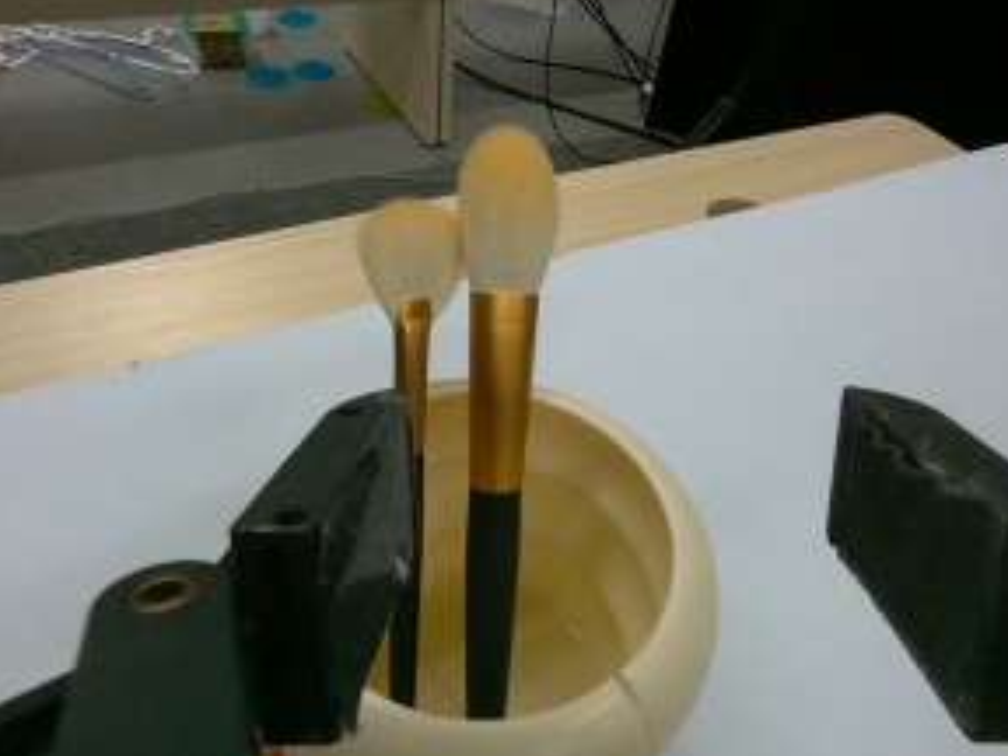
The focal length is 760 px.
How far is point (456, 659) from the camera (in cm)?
22.4
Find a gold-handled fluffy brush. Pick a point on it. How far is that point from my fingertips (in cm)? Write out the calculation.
Where the fingertips would meet: pixel (631, 439), depth ≈ 11.4 cm
Gold-handled fluffy brush: pixel (509, 176), depth ≈ 15.9 cm
Forward = object depth − fingertip depth = 15.9 − 11.4 = 4.5 cm
Right of the fingertips ≈ -2.2 cm
Down from the fingertips ≈ -5.2 cm
Total distance = √(forward² + right² + down²) = √(4.5² + (-2.2)² + (-5.2)²) = 7.2 cm
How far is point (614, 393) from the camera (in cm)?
32.9
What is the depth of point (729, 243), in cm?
42.2
